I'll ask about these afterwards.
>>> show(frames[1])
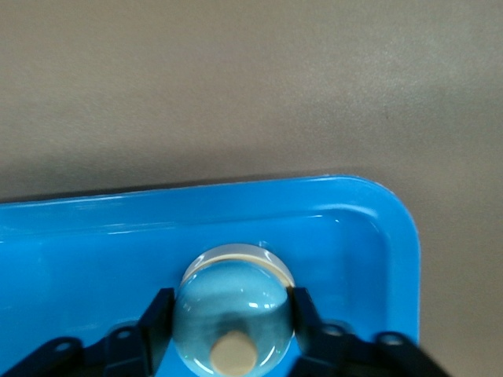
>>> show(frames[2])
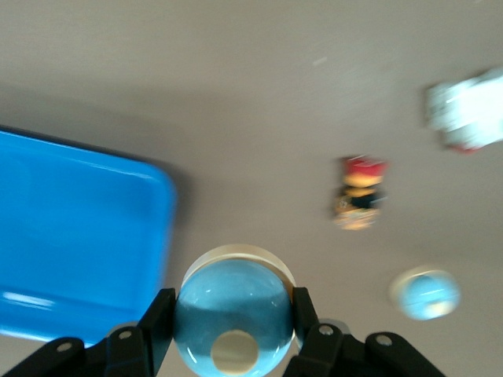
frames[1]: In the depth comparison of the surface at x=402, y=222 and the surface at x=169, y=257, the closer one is the surface at x=402, y=222.
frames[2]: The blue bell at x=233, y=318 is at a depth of 12.4 cm.
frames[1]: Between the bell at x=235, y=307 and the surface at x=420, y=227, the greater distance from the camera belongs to the surface at x=420, y=227.
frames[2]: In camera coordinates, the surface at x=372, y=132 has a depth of 33.2 cm.
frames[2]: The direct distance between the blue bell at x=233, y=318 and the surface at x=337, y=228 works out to 26.8 cm.
